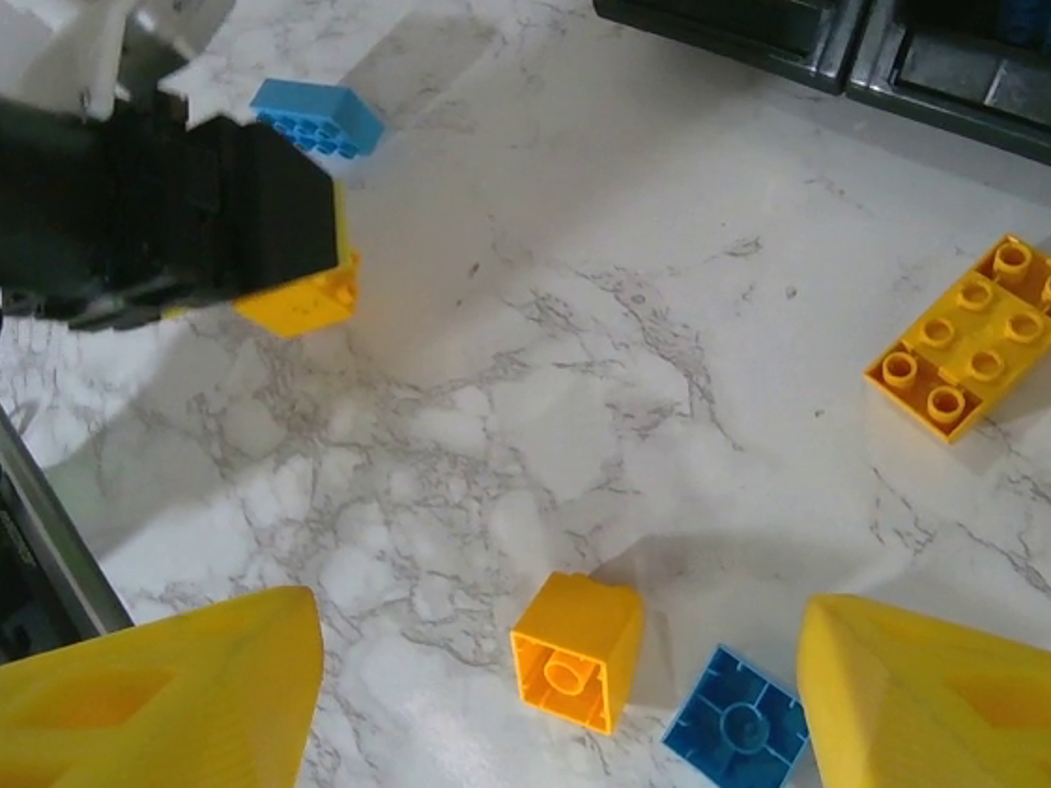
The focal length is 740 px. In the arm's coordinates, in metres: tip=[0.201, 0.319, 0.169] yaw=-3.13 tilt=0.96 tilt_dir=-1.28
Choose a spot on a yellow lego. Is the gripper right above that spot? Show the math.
Yellow lego: pixel (578, 637)
Spot straight below the gripper: (738, 682)
Error right in the picture ~ -0.044 m
Error up in the picture ~ 0.013 m
Picture right, in the arm's axes = (cos(yaw), sin(yaw)) = (cos(-3.13), sin(-3.13)) = (-1.000, -0.012)
Picture up, in the arm's axes = (-sin(yaw), cos(yaw)) = (0.012, -1.000)
Move = error right * picture right + error up * picture up = -0.044 * (-1.000, -0.012) + 0.013 * (0.012, -1.000) = (0.044, -0.012) m
Target = tip + move = (0.201, 0.319) + (0.044, -0.012) = (0.245, 0.307) m
Distance to move = sqrt(0.044**2 + (-0.012)**2) = 0.046 m
Lined up (within 0.02 m)? 0.046 >= 0.02, so no
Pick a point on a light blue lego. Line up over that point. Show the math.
Light blue lego: pixel (328, 122)
Spot straight below the gripper: (738, 682)
Error right in the picture ~ -0.169 m
Error up in the picture ~ 0.251 m
Picture right, in the arm's axes = (cos(yaw), sin(yaw)) = (cos(-3.13), sin(-3.13)) = (-1.000, -0.012)
Picture up, in the arm's axes = (-sin(yaw), cos(yaw)) = (0.012, -1.000)
Move = error right * picture right + error up * picture up = -0.169 * (-1.000, -0.012) + 0.251 * (0.012, -1.000) = (0.172, -0.249) m
Target = tip + move = (0.201, 0.319) + (0.172, -0.249) = (0.373, 0.070) m
Distance to move = sqrt(0.172**2 + (-0.249)**2) = 0.303 m
Lined up before moving (within 0.02 m)? 0.303 >= 0.02, so no
